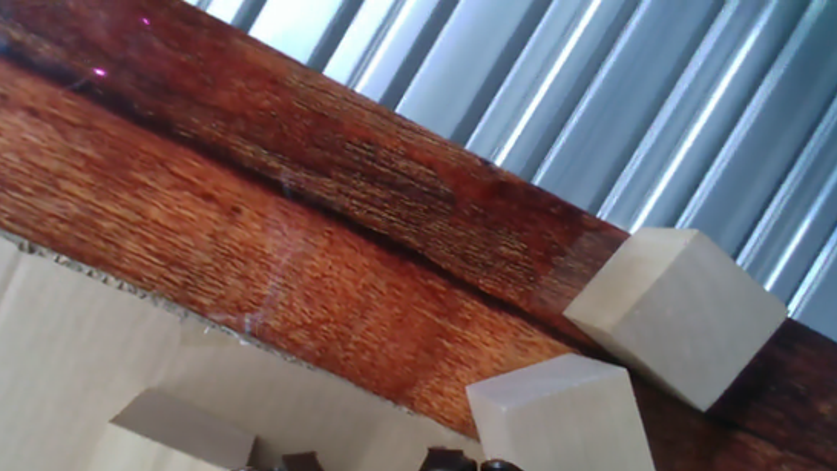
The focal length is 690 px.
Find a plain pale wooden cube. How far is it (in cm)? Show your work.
Position in the image: (675, 309)
Opposite edges: (612, 256), (742, 366)
Apparent size = sqrt((742 - 612)**2 + (366 - 256)**2) = 170 px
Real size ~ 7.8 cm
Distance = focal length * real size / apparent size = 690 * 7.8 / 170 = 31.7 cm
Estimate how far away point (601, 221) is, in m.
0.36
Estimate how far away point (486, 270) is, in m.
0.35
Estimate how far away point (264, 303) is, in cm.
34.6
